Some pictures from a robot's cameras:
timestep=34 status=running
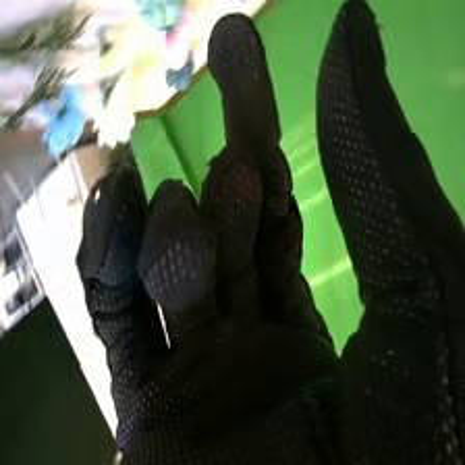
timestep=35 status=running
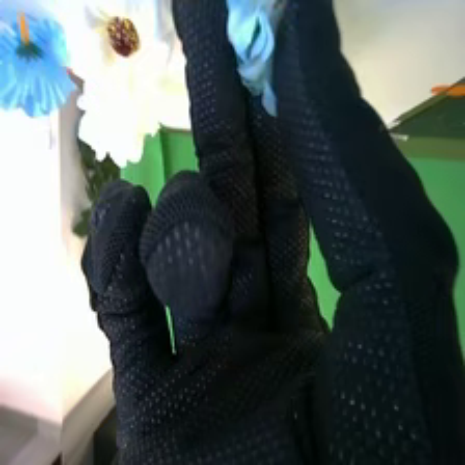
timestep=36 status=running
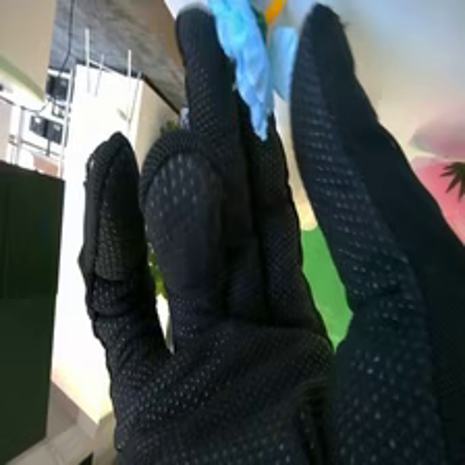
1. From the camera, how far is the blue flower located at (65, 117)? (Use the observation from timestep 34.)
approximately 8.4in
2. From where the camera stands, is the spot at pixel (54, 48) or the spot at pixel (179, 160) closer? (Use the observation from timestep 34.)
the spot at pixel (54, 48)
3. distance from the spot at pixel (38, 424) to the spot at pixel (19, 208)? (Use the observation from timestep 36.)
approximately 10.8in
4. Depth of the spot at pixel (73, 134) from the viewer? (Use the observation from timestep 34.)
approximately 8.7in
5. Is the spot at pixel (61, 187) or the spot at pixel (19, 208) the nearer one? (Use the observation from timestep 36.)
the spot at pixel (19, 208)
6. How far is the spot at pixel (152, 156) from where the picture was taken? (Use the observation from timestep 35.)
approximately 27.9in
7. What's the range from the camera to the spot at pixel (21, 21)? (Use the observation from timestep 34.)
approximately 5.8in
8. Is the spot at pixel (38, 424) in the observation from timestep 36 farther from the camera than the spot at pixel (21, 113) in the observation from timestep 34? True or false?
true
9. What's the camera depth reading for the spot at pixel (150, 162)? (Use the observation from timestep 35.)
approximately 28.0in
